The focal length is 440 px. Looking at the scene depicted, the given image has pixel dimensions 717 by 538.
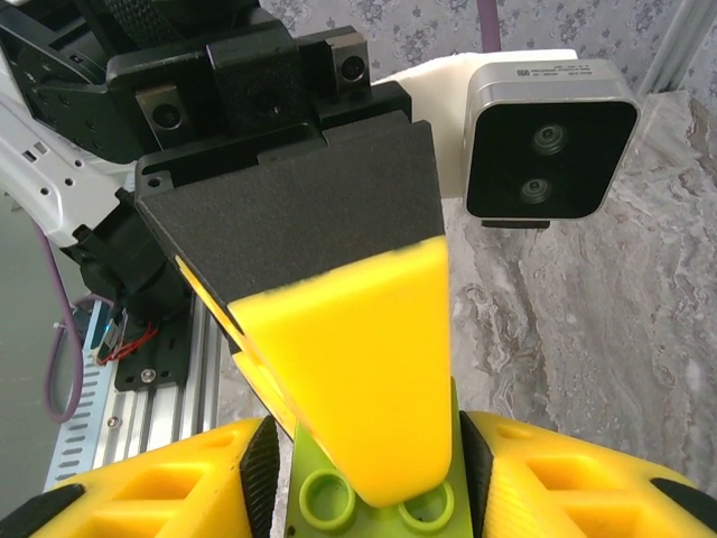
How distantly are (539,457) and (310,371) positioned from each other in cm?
4.0

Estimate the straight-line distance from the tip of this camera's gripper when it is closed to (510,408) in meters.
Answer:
0.347

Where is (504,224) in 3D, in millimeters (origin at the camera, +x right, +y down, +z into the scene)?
(49, -15, 147)

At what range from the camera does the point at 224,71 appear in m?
0.092

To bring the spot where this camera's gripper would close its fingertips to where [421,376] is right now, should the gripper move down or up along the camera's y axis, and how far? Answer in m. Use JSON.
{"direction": "up", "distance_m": 0.019}

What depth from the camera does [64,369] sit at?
1.491ft

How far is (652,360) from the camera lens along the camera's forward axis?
41.7 cm

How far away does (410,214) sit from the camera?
74 mm

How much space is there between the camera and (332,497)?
7.8 cm

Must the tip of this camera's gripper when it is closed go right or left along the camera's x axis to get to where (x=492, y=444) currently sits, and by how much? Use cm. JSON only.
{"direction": "right", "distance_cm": 2.1}

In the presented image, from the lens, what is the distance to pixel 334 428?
0.066m

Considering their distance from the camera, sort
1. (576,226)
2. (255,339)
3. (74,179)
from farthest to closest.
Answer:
(576,226) > (74,179) > (255,339)

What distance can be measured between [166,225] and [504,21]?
676 mm

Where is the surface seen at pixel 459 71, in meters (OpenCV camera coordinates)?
(0.029, -0.057, 0.126)

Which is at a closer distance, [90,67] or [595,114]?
[595,114]

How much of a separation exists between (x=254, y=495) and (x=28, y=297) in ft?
1.868

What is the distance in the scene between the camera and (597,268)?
48.4 cm

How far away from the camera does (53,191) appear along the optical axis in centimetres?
33.4

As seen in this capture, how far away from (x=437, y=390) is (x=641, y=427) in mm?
408

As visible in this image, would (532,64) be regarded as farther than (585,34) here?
No

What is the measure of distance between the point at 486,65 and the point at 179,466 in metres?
0.122

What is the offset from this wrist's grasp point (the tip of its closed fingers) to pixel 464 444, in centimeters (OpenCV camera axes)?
(2.0, 0.0, -0.6)

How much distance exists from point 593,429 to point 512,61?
36.7 centimetres

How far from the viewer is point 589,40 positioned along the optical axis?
25.68 inches

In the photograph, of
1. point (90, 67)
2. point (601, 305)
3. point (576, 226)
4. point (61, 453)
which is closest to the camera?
point (90, 67)

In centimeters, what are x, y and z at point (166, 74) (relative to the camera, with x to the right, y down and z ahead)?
(-4.3, -4.3, 9.6)

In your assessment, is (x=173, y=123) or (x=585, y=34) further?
(x=585, y=34)
